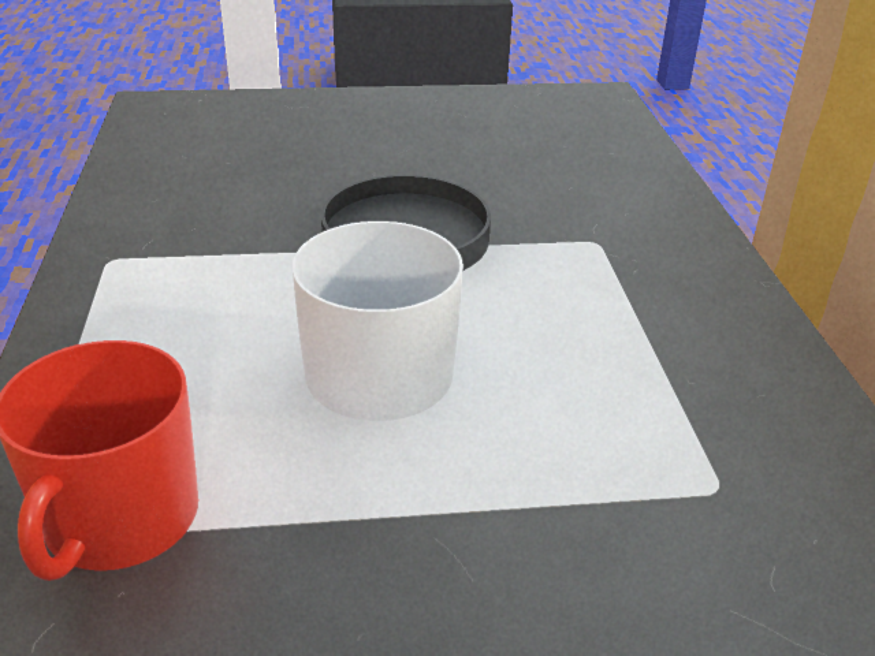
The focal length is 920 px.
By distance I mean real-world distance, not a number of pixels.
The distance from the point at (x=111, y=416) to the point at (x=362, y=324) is 14.6 cm.
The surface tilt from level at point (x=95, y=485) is 87 deg.
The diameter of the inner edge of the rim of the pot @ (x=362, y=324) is 9.7 cm.
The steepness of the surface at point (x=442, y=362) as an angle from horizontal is 87 deg.
